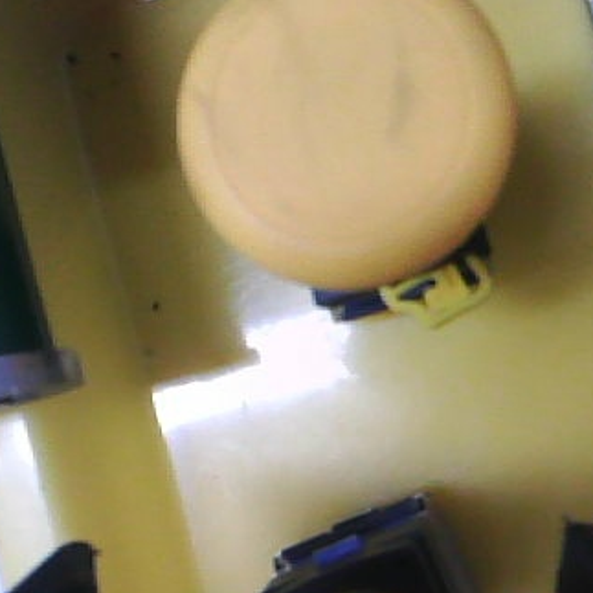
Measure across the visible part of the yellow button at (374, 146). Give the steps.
Actual size ≈ 4.0 cm
Edges: (229, 1), (465, 238)
Size in pixels = √((465 - 229)² + (238 - 1)²) = 334 px
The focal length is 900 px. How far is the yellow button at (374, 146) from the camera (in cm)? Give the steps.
Depth = focal length × actual size / size in pixels = 900 × 4.0 / 334 = 10.8 cm
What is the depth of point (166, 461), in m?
0.18
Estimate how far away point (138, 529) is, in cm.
17.3
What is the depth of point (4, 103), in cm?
15.1
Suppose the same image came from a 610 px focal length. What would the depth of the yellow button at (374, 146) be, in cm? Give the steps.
Depth = focal length × actual size / size in pixels = 610 × 4.0 / 334 = 7.3 cm
